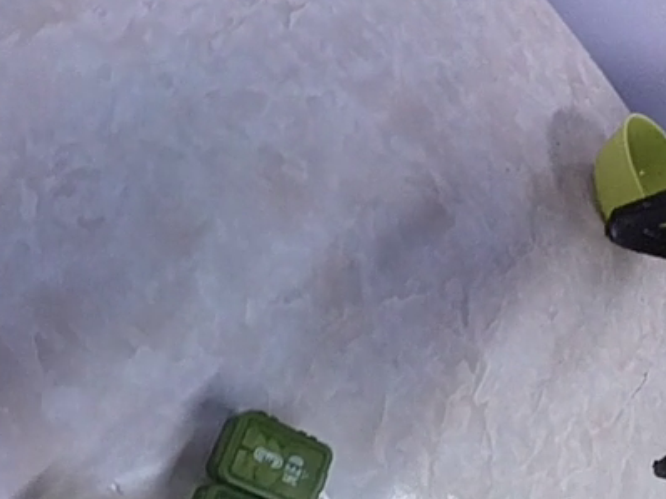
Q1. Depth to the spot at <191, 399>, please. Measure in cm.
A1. ~22.2cm.

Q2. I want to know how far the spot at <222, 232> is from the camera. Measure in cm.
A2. ~25.6cm.

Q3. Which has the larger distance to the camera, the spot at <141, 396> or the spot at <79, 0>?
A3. The spot at <79, 0>.

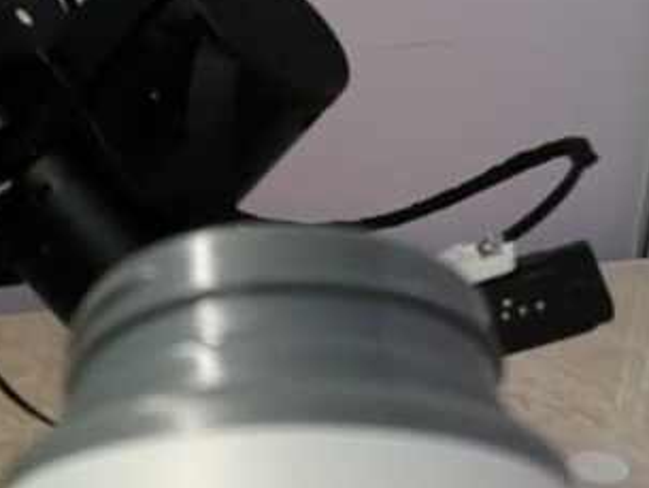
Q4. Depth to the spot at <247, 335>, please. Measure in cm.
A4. ~7.7cm.

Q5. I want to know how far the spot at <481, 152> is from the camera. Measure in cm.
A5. ~89.4cm.

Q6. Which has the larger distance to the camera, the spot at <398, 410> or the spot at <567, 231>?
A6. The spot at <567, 231>.

